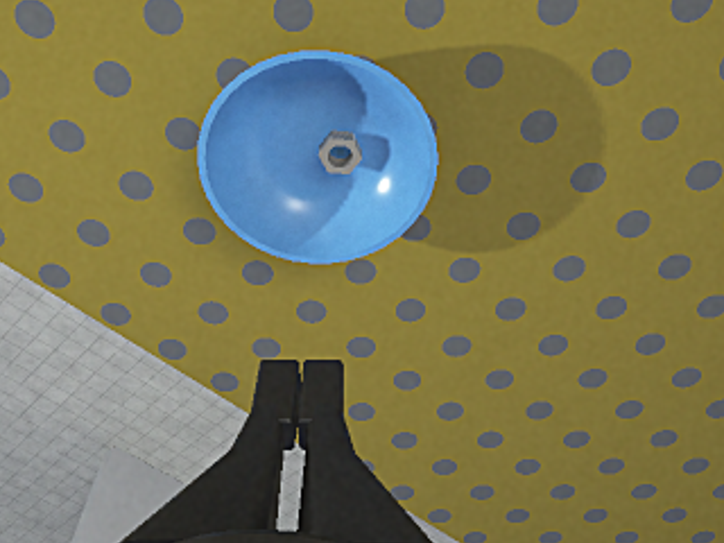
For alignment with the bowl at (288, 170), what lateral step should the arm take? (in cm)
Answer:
1.5 cm left
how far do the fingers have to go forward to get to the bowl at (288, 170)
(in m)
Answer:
0.122 m
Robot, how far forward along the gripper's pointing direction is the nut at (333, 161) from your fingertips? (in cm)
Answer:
11.7 cm
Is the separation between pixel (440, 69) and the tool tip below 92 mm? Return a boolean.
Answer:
false
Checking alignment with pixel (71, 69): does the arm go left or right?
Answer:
left
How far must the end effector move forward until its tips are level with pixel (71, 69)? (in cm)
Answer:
12.3 cm
